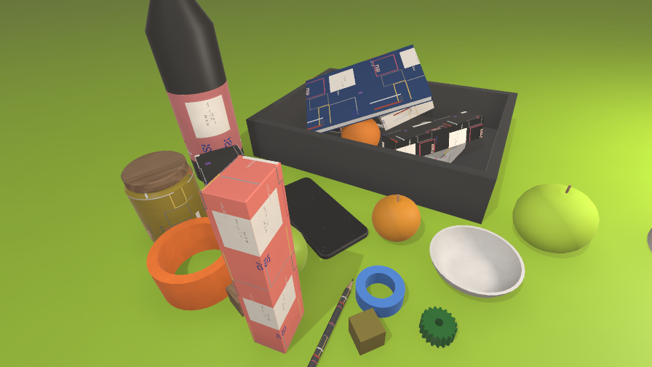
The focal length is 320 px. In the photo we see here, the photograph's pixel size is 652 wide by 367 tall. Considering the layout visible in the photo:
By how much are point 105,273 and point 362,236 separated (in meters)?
0.324

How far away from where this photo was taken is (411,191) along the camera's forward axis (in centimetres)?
46.2

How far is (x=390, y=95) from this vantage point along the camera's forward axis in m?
0.533

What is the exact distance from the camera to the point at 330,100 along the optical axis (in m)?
0.578

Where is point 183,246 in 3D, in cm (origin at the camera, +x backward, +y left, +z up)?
(-39.8, 17.7, -7.8)

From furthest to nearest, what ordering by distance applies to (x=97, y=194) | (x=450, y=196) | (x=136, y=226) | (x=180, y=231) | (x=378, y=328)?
(x=97, y=194)
(x=136, y=226)
(x=450, y=196)
(x=180, y=231)
(x=378, y=328)

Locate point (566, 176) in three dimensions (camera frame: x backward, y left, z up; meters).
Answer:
(-0.508, -0.383, 0.011)

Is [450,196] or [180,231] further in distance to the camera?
[450,196]

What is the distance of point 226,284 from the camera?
35.4 cm

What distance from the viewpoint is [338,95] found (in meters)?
0.579

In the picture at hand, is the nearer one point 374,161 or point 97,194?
point 374,161

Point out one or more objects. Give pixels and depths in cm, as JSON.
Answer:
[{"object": "box", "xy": [257, 246], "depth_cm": 21.7}, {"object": "book", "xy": [366, 90], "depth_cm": 56.0}, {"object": "phone", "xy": [321, 219], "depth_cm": 44.4}, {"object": "gear", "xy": [437, 327], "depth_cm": 30.7}]

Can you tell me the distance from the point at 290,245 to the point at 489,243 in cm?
25.3

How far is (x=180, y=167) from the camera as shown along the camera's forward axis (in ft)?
1.272

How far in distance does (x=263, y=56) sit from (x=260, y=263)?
41.29 inches

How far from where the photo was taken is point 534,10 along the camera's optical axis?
1542 mm

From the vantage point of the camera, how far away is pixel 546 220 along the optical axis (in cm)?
35.4

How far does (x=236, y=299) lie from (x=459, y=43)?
3.858 feet
